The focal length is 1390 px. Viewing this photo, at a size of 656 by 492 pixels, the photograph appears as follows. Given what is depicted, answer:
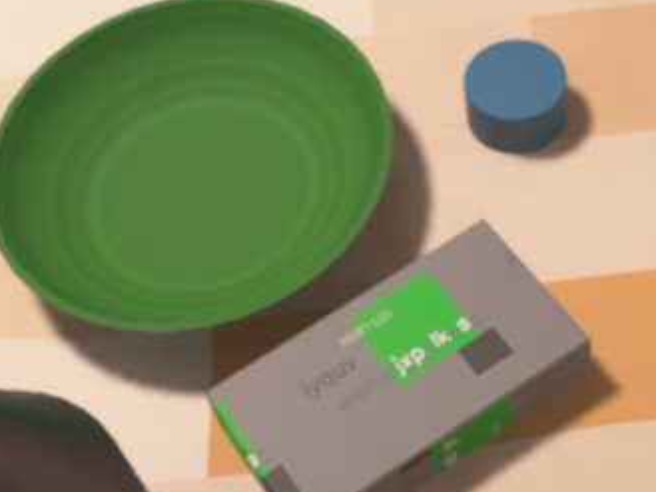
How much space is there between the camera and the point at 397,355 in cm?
42.7

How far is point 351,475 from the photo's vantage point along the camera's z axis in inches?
16.09

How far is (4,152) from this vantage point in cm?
48.7

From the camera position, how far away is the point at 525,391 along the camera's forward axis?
421 mm

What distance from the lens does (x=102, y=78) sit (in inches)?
20.20

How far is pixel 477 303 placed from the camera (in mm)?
433

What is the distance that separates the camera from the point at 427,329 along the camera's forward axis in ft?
1.413

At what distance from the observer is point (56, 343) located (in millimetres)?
475

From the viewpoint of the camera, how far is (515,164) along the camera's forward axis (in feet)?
1.599
